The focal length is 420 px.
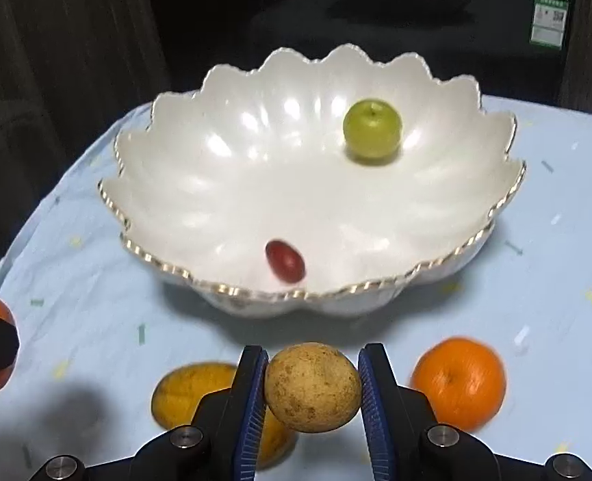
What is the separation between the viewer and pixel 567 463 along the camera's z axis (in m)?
0.058

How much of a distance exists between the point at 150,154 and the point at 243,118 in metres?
0.097

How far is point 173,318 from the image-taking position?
255 millimetres

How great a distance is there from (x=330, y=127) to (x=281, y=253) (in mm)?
160

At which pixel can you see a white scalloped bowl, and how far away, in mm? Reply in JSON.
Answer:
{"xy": [168, 172], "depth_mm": 319}

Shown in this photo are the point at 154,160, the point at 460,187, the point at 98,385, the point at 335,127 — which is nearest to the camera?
the point at 98,385

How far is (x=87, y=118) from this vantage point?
545mm

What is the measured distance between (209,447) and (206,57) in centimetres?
62.6

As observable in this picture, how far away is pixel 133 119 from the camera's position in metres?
0.447

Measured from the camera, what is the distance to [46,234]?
0.323 meters

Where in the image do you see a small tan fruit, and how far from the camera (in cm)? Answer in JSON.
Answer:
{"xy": [313, 388], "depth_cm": 10.1}

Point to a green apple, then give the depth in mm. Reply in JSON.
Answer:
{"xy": [373, 130], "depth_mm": 306}

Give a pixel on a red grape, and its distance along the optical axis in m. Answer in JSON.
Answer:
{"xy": [284, 258], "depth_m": 0.254}

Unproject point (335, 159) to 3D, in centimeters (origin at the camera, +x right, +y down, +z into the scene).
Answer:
(3.2, -6.6, 34.2)

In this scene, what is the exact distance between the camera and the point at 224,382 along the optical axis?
0.188m

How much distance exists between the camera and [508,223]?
277 mm

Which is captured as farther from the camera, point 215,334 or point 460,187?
point 460,187

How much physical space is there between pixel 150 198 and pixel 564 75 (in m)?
0.503

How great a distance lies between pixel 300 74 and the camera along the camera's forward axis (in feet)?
1.212

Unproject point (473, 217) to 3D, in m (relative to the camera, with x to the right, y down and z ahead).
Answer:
(0.106, -0.014, 0.237)

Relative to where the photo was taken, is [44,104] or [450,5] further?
[44,104]
